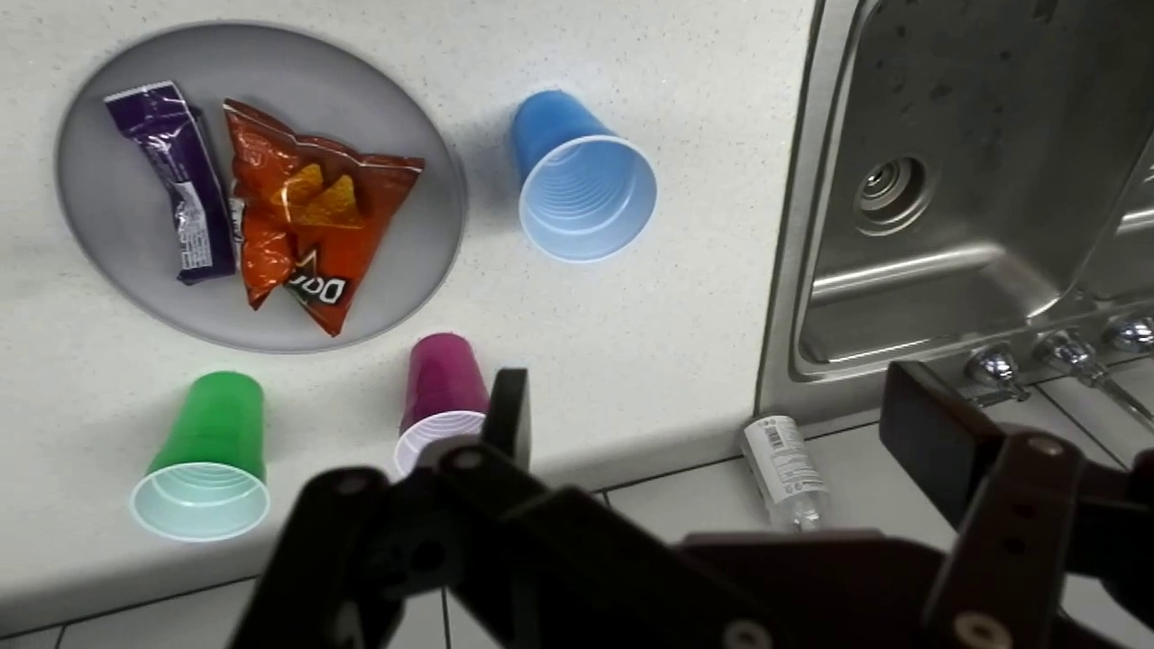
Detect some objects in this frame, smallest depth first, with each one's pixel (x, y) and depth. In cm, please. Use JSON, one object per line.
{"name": "purple snack bar", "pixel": [156, 116], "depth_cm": 40.7}
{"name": "red chip bag", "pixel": [317, 213], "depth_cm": 44.1}
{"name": "gray oval plate", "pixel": [116, 209], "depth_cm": 45.6}
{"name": "blue plastic cup", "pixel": [588, 192], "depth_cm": 48.2}
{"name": "magenta plastic cup", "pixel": [446, 397], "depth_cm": 51.5}
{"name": "green plastic cup", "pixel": [206, 481], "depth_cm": 53.0}
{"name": "clear plastic bottle", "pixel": [795, 496], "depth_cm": 71.9}
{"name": "stainless steel sink", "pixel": [966, 176], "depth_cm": 80.0}
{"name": "chrome faucet", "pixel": [994, 367], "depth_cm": 80.8}
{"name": "chrome faucet", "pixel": [1066, 351], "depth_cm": 84.0}

